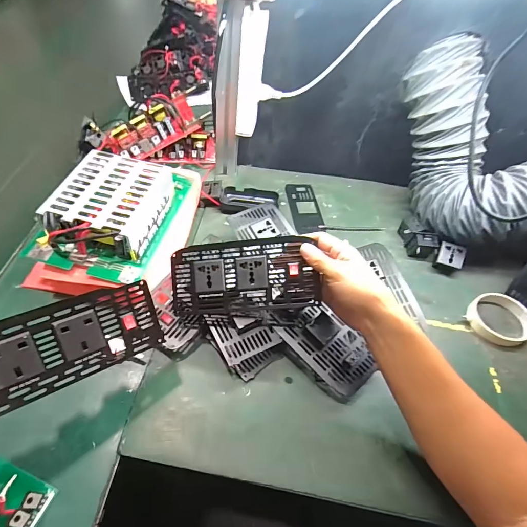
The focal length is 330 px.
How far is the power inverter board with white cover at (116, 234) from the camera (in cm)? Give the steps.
Edges: (36, 210), (184, 244)
True size: about 23.7 cm
Size in pixels = sqrt((184 - 36)^2 + (244 - 210)^2) = 152 px
Distance from the camera = focal length * true size / size in pixels = 330 * 23.7 / 152 = 51.5 cm
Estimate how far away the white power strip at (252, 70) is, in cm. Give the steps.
Edges: (257, 4), (243, 137)
True size: about 22.5 cm
Size in pixels = sqrt((257 - 243)^2 + (137 - 4)^2) = 134 px
Distance from the camera = focal length * true size / size in pixels = 330 * 22.5 / 134 = 55.4 cm
